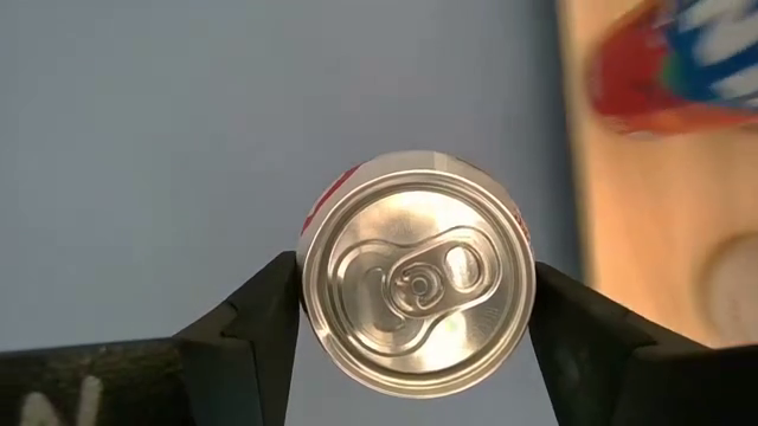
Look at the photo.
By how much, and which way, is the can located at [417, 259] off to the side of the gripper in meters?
Roughly 0.002 m left for the can located at [417, 259].
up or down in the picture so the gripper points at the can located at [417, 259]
Up, in its own frame.
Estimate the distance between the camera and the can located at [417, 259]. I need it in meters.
Estimated at 0.094 m.
